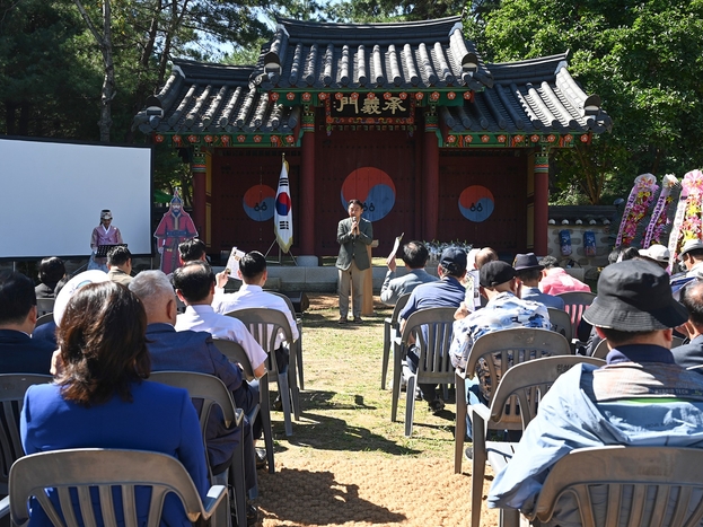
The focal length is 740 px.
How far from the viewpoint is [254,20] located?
19.5m

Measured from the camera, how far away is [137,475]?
6.41ft

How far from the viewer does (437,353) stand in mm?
4628

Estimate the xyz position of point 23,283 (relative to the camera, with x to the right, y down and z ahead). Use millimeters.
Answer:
(-1408, 87, 3170)

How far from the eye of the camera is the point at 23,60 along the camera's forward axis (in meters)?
16.0

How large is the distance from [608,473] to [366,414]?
11.4 ft

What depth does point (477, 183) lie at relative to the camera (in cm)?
1379

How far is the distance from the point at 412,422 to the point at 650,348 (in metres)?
2.84

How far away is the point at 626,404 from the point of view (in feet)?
6.50

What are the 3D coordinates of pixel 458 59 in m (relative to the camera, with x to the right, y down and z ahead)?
(1.81, -3.45, 12.42)

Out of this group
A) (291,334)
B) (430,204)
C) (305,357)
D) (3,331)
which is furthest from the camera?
(430,204)

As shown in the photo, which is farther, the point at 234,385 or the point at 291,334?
the point at 291,334

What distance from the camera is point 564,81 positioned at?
13.1 metres

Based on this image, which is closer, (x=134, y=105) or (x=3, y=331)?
(x=3, y=331)

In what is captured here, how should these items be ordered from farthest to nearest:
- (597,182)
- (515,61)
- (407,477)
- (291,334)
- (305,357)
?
(597,182), (515,61), (305,357), (291,334), (407,477)

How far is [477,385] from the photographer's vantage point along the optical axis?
149 inches

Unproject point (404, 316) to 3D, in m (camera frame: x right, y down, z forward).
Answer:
(0.36, 0.36, 4.98)

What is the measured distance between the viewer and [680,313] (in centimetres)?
209

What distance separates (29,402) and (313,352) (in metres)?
5.66

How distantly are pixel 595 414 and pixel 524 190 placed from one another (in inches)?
482

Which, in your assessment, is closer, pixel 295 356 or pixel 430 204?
pixel 295 356

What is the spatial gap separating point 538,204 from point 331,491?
985 centimetres

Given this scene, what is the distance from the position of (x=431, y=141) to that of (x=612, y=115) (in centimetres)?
427
